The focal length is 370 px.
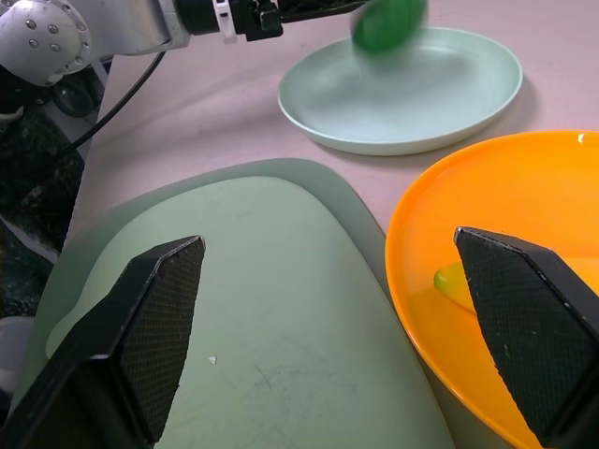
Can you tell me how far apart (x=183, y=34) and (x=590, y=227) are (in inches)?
11.33

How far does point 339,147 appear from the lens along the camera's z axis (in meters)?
0.268

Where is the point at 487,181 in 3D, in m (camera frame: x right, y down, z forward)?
(0.117, -0.026, 0.223)

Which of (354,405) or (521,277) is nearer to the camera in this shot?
(521,277)

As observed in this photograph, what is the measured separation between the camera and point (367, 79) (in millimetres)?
340

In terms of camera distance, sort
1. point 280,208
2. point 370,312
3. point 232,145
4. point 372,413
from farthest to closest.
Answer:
point 232,145 → point 280,208 → point 370,312 → point 372,413

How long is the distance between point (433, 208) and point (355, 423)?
0.123m

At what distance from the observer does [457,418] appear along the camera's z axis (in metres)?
0.144

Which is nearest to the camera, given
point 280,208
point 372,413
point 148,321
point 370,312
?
point 148,321

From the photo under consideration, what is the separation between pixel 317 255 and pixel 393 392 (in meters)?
0.082

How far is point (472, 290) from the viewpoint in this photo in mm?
95

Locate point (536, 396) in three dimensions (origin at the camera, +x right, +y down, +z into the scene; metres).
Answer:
(0.046, 0.033, 0.070)

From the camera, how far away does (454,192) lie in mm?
219

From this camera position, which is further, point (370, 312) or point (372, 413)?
point (370, 312)

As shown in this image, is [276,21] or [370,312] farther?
[276,21]

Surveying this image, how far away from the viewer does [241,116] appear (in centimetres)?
34.5

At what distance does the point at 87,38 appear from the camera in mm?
249

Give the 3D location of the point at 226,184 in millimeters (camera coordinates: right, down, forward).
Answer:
(-50, -29, 269)

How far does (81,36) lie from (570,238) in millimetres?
325

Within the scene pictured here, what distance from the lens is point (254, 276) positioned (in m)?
0.210

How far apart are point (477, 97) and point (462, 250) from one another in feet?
0.780

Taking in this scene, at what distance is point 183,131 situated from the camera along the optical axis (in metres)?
0.345

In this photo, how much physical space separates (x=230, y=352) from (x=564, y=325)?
0.150 metres
